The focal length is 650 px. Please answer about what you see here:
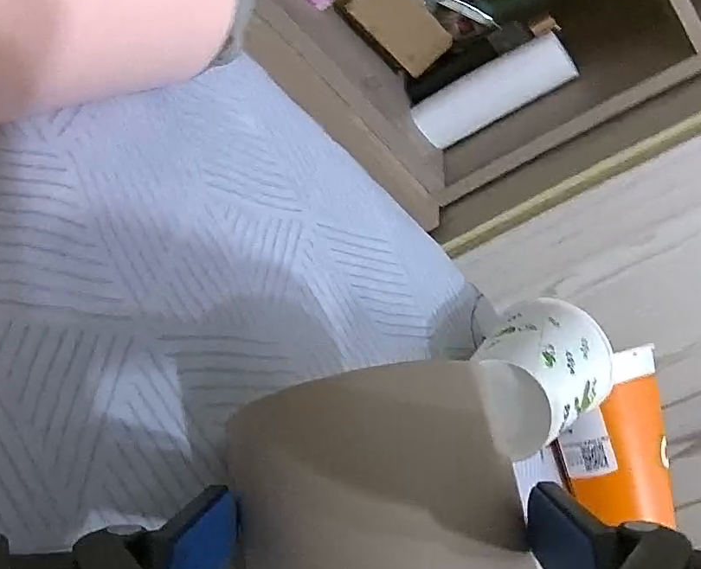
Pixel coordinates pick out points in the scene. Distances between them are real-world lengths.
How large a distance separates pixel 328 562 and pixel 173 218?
12.5 centimetres

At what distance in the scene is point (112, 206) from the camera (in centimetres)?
18.6

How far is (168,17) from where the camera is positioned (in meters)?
0.17

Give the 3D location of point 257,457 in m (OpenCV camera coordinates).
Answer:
(-0.020, 0.037, 0.136)

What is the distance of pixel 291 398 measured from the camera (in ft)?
0.45

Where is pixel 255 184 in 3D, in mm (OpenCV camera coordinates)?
(-37, -39, 249)

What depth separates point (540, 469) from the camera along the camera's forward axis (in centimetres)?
35.9

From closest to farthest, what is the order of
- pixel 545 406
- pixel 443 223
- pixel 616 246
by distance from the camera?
pixel 545 406 < pixel 616 246 < pixel 443 223

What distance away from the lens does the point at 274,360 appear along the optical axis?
0.22 m

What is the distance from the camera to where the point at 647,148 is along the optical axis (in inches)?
21.50

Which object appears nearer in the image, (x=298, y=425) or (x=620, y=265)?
(x=298, y=425)

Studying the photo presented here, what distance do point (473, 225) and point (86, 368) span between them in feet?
1.75

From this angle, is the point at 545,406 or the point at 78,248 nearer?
the point at 78,248

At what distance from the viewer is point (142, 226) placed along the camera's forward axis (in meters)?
0.19

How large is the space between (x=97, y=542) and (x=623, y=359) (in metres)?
0.34

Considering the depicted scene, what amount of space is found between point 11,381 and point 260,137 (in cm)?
15.9

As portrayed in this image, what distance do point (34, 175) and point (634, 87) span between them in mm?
556

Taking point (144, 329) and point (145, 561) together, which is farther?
point (144, 329)

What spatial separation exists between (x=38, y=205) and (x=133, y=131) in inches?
2.10

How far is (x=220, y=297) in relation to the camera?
0.21m

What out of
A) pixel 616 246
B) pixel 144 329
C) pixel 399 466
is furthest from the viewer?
pixel 616 246

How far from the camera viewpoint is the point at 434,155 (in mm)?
690

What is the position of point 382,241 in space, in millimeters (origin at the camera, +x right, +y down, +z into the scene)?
(15, -21, 315)
